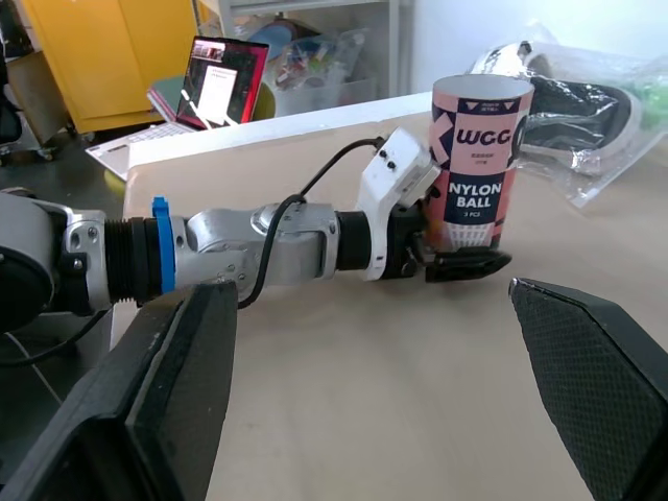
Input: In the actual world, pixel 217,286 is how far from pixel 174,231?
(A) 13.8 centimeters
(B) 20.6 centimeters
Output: B
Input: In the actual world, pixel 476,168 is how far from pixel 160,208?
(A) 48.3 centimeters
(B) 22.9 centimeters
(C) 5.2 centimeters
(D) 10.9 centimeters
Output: B
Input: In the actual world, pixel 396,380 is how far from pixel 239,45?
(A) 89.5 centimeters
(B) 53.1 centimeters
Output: A
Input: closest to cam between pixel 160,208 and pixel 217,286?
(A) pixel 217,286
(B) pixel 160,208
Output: A
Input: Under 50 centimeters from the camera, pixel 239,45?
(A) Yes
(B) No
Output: B
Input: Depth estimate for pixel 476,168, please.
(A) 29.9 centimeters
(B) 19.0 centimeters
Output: A
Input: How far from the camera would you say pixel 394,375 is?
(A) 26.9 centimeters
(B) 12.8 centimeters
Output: A
